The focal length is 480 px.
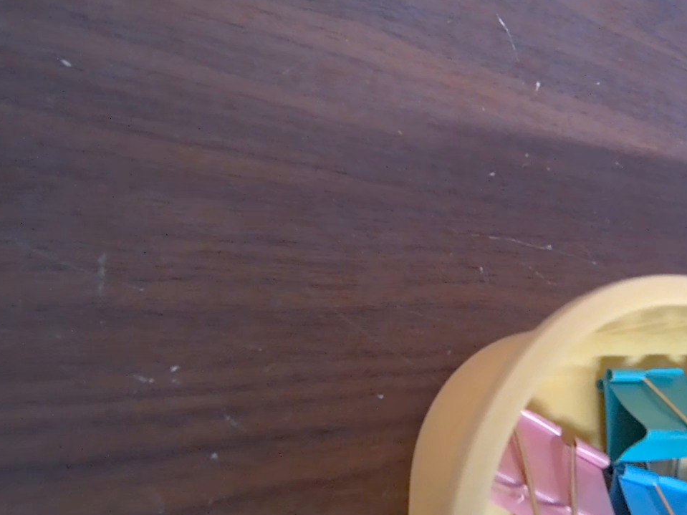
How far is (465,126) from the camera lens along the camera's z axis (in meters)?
0.154

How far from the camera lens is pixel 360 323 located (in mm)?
141

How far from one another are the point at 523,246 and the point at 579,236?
2.4 cm

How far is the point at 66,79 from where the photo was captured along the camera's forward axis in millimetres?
140

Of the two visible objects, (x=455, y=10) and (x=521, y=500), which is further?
(x=455, y=10)

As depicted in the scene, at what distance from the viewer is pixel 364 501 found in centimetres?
13.5

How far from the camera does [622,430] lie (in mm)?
139

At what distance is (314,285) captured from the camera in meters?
0.141

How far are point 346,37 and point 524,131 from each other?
64 millimetres

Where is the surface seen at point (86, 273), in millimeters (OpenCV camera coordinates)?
(-60, 4, 134)

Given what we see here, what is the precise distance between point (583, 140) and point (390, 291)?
0.292 feet

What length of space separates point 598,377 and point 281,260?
11.0 centimetres

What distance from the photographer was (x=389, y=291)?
0.144 metres

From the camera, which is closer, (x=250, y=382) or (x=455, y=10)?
(x=250, y=382)

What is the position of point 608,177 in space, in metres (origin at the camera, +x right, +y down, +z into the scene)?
(0.097, -0.027, 0.162)

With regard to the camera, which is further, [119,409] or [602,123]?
[602,123]

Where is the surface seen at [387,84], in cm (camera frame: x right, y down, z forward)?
(1.5, -4.9, 15.2)

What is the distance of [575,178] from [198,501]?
14.7 centimetres

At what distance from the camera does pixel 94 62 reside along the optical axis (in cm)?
14.1

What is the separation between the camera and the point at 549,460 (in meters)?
0.131

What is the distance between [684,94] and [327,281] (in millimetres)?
159
